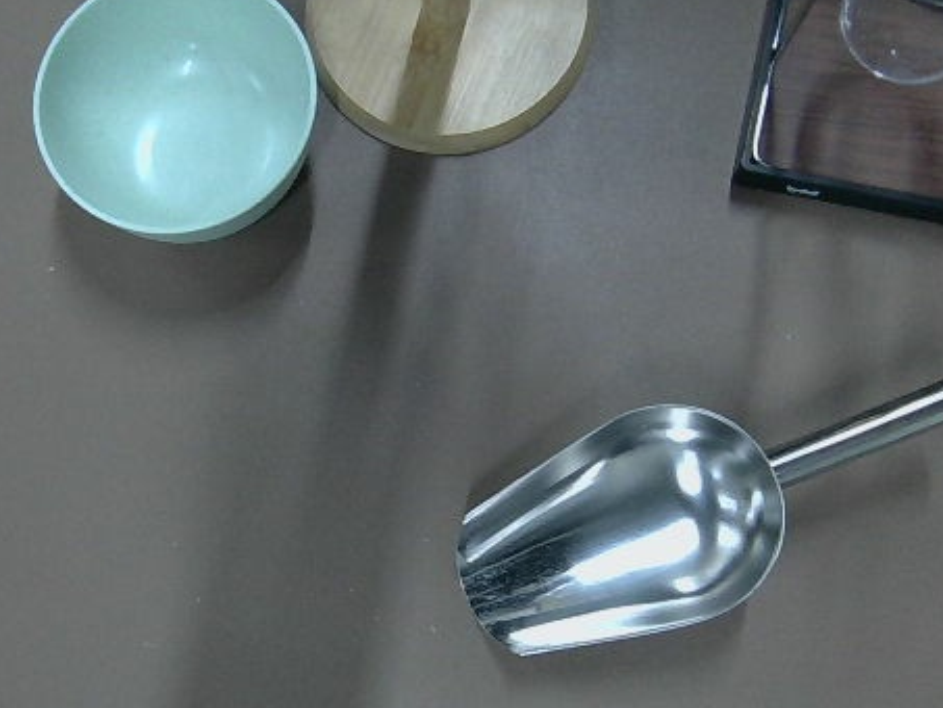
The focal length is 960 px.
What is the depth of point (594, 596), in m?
0.437
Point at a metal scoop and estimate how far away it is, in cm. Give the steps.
Pixel: (631, 527)
Edges: (705, 409), (745, 599)
Span in the image = sqrt((745 - 705)**2 + (599 - 409)**2) = 194 px
Real span ~ 8.4 cm
Distance = focal length * real span / span in the image = 960 * 8.4 / 194 = 41.6 cm
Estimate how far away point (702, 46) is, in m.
0.498
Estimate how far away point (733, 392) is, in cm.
47.1
